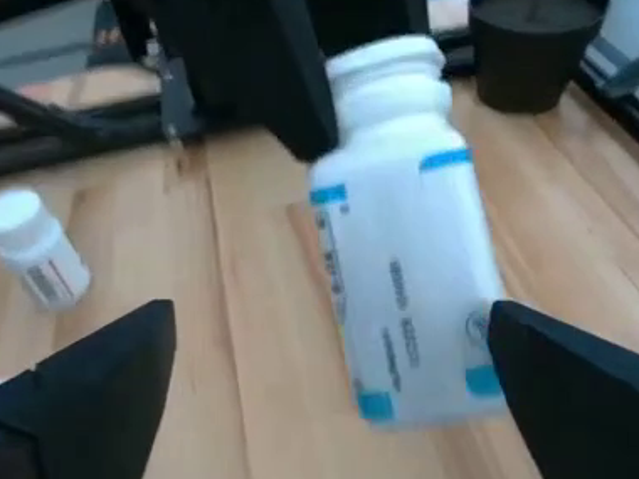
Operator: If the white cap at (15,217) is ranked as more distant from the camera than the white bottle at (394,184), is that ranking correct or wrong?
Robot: Correct.
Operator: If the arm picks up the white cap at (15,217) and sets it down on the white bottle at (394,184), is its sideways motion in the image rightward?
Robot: Yes.
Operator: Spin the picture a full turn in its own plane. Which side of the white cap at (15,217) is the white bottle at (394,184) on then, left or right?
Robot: Right.
